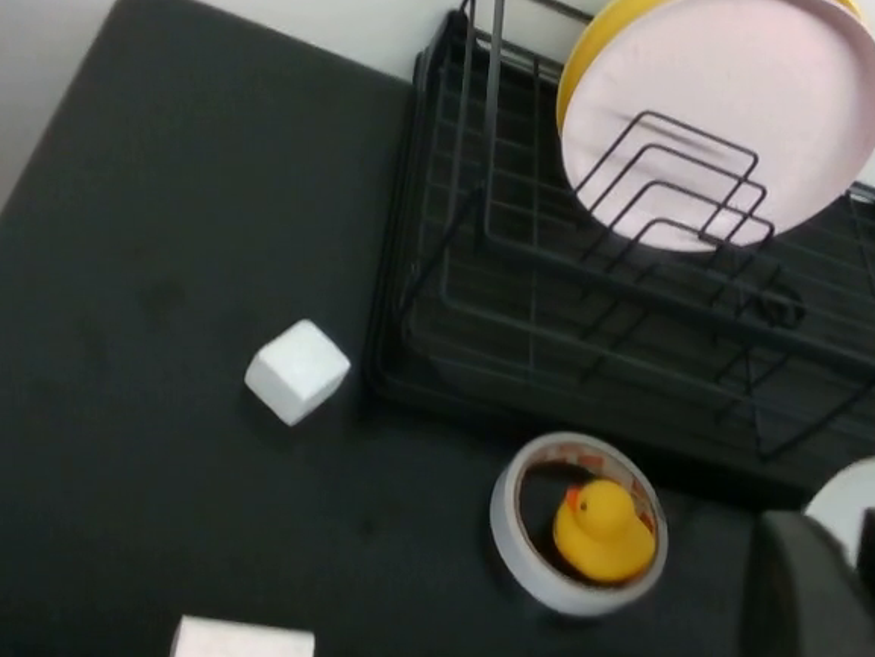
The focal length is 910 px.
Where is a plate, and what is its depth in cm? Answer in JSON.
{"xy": [766, 67], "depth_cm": 57.3}
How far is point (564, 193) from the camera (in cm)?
64.5
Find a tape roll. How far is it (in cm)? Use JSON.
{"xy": [551, 587], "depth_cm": 45.2}
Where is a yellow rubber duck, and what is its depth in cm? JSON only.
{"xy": [601, 537], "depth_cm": 46.4}
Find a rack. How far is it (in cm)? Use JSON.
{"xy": [749, 370], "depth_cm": 60.9}
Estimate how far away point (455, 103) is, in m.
0.651
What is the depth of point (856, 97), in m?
0.583
